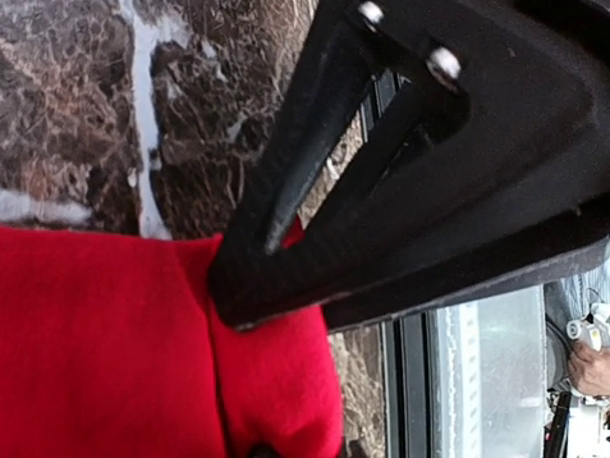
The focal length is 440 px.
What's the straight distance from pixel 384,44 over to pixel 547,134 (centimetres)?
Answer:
3.9
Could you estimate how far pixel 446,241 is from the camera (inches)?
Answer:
2.4
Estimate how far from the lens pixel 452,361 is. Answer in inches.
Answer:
8.0
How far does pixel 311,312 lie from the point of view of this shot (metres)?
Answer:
0.086
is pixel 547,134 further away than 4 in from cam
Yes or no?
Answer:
No.
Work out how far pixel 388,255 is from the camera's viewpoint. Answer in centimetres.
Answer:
6.5
